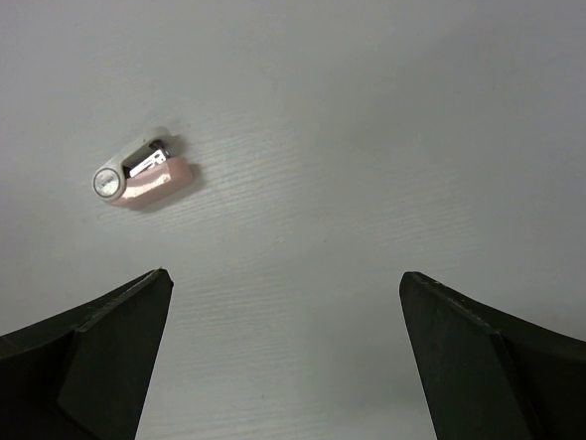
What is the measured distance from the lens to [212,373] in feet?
0.88

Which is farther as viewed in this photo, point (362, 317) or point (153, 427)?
point (153, 427)

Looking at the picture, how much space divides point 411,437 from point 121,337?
0.21 m

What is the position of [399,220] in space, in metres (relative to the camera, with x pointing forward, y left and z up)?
(0.252, -0.068, -0.001)

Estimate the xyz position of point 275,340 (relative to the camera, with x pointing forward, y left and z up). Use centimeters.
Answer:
(26.2, 1.2, -8.1)

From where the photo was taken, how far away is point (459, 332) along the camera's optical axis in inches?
3.89

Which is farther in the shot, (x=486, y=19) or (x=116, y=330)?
(x=486, y=19)

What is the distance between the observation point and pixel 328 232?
0.26 meters

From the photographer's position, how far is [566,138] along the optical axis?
23.8cm

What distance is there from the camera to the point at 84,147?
0.30m

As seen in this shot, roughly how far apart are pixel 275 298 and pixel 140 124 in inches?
6.47

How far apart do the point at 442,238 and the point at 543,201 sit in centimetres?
6.3

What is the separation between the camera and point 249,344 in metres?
0.27

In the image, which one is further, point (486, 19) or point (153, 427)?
point (153, 427)

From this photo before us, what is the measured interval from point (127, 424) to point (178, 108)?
230 mm

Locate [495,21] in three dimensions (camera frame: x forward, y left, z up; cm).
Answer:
(25.0, -12.8, 12.6)

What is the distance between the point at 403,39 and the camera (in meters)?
0.26

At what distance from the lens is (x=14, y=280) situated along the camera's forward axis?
0.994 ft

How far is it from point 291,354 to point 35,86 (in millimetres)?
293

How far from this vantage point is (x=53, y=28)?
312mm

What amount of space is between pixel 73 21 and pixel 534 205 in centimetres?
36.3

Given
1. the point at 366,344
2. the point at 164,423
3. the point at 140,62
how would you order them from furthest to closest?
the point at 140,62
the point at 164,423
the point at 366,344

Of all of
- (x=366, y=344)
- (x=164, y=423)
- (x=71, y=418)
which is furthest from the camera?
(x=164, y=423)
